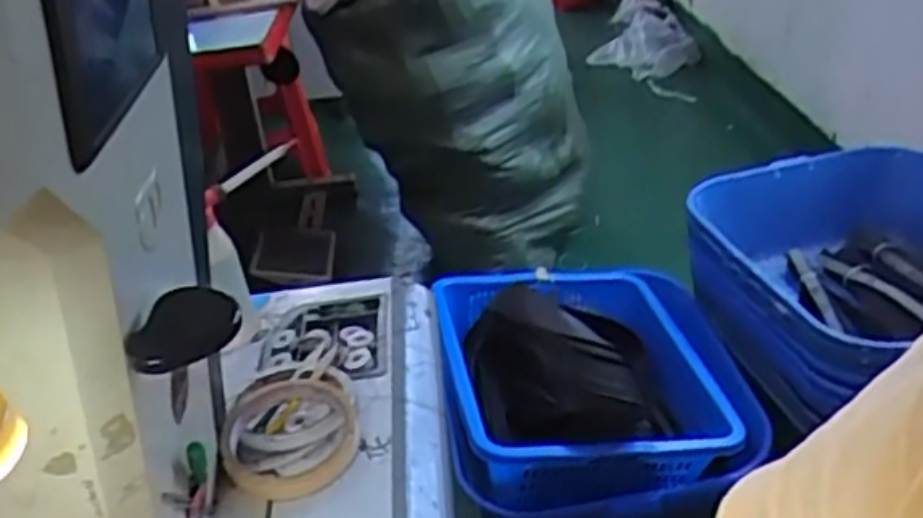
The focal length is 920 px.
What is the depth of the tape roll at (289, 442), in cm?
63.7
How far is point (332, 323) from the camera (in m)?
0.742
